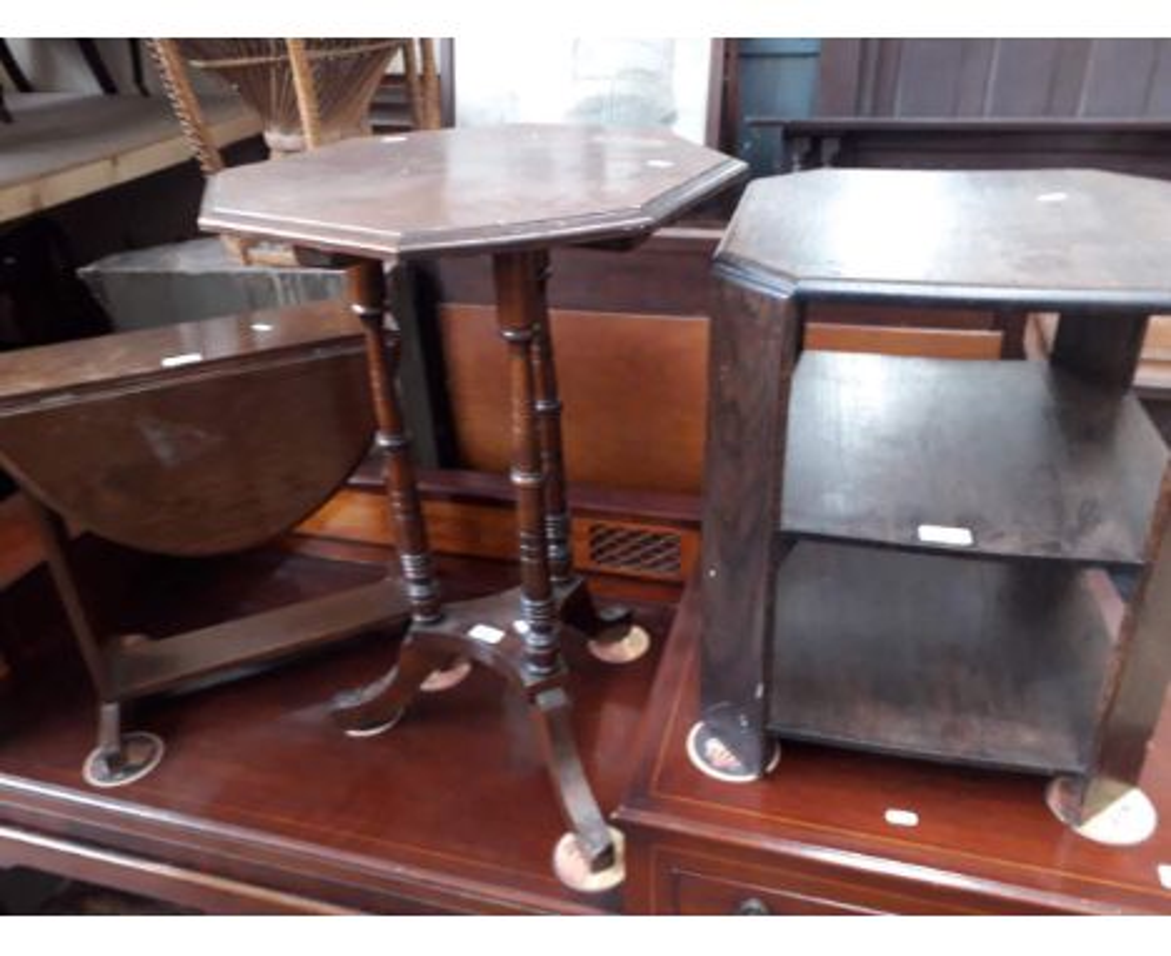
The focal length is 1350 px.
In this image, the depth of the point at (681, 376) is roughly 5.5 ft.
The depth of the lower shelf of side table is 4.4 ft.
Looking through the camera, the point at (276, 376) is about 4.7 ft away.
